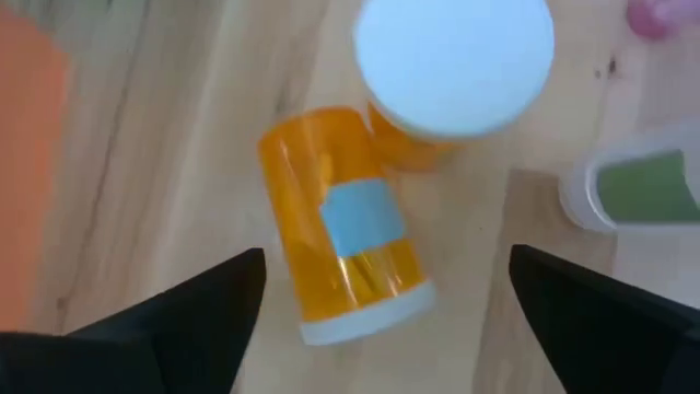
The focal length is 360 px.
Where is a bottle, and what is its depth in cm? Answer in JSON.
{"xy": [363, 285], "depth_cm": 9.9}
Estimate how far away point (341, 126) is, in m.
0.110
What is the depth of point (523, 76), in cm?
7.9
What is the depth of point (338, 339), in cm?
10.0
